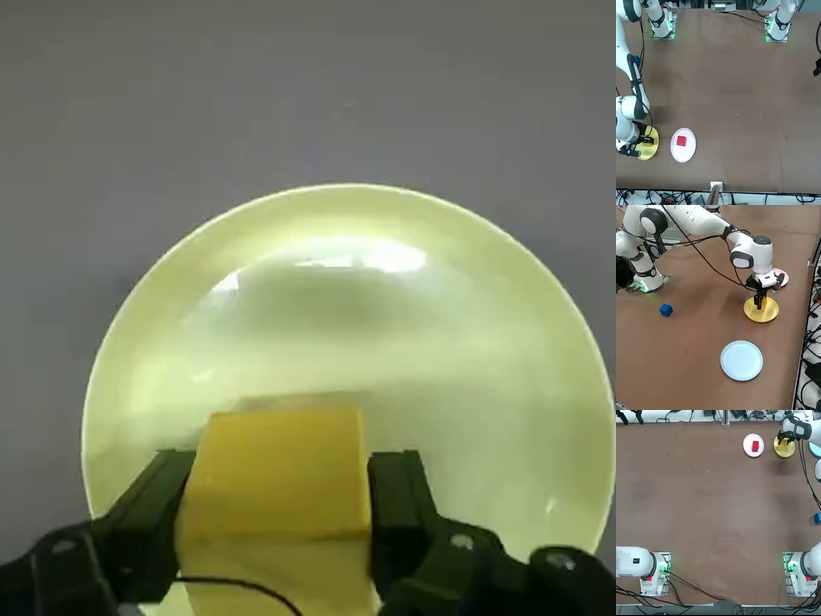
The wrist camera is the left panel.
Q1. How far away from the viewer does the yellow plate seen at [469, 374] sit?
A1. The yellow plate seen at [469, 374] sits about 18.3 centimetres away.

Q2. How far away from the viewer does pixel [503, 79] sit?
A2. Pixel [503, 79] sits about 18.3 centimetres away.

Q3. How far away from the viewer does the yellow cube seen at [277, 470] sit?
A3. The yellow cube seen at [277, 470] sits about 12.7 centimetres away.

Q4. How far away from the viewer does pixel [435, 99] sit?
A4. Pixel [435, 99] sits about 18.4 centimetres away.

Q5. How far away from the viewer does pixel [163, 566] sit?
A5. Pixel [163, 566] sits about 11.1 centimetres away.

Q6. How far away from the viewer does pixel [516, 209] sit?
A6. Pixel [516, 209] sits about 18.5 centimetres away.

